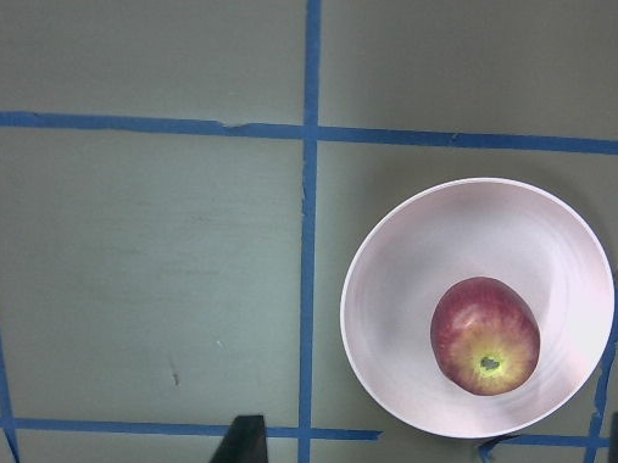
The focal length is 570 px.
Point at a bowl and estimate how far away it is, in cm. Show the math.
Position in the image: (505, 230)
Edges: (340, 308), (613, 308)
Size in pixels = 613 - 340 = 273 px
Real size ≈ 19.6 cm
Depth = focal length × real size / size in pixels = 570 × 19.6 / 273 = 40.9 cm
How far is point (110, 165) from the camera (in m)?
0.397
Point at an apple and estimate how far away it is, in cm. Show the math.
Position in the image: (484, 325)
Edges: (465, 279), (503, 391)
Size in pixels = √((503 - 465)² + (391 - 279)²) = 118 px
Real size ≈ 8.0 cm
Depth = focal length × real size / size in pixels = 570 × 8.0 / 118 = 38.6 cm
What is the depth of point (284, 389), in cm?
45.2
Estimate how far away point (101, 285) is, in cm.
42.3
